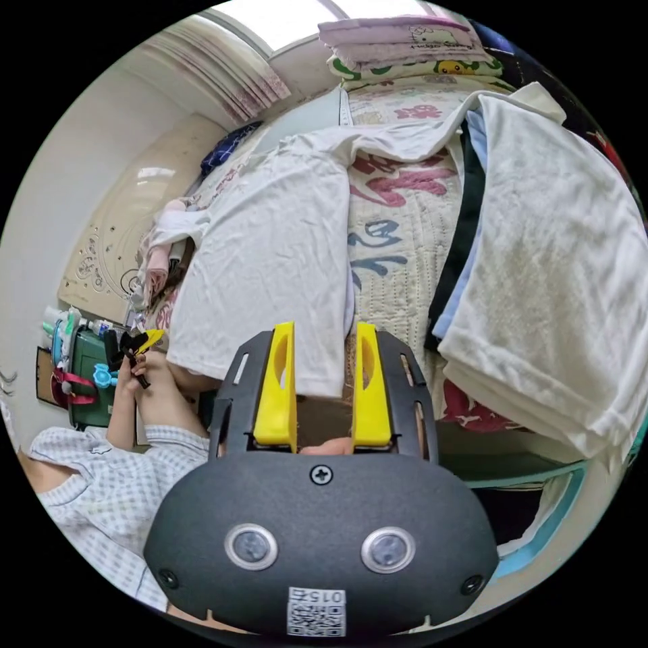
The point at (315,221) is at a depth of 28.6cm.
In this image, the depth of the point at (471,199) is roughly 15.4cm.
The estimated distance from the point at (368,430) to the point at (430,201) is 31.3cm.
